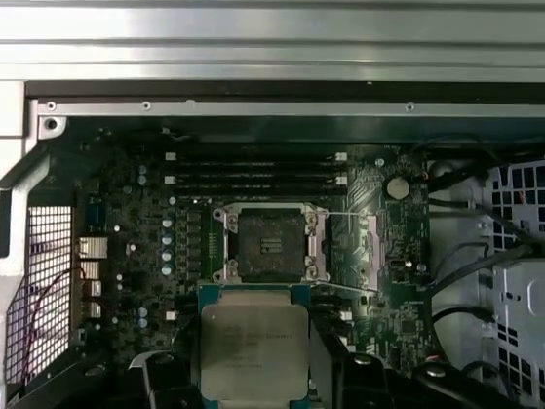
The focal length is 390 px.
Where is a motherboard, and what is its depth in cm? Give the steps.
Pixel: (181, 216)
Opposite edges: (79, 253), (428, 259)
Span in pixels = sqrt((428 - 79)^2 + (259 - 253)^2) = 349 px
Real span: about 30.2 cm
Distance from the camera = focal length * real span / span in pixels = 390 * 30.2 / 349 = 33.7 cm
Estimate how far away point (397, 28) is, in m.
0.380
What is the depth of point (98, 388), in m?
0.096
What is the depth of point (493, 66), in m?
0.376
